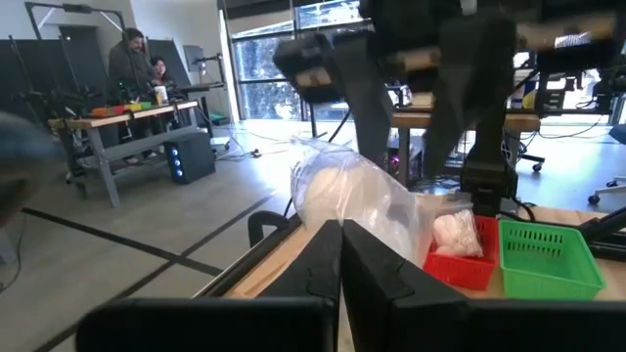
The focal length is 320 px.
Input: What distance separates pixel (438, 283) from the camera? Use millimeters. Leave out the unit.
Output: 64
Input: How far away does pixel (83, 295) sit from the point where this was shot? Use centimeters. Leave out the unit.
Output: 194.6
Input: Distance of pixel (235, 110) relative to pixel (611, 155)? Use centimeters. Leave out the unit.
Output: 519.7
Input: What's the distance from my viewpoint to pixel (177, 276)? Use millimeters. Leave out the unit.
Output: 2040
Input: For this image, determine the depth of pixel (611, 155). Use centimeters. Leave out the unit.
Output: 320.9
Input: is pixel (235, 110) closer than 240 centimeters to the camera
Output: Nope
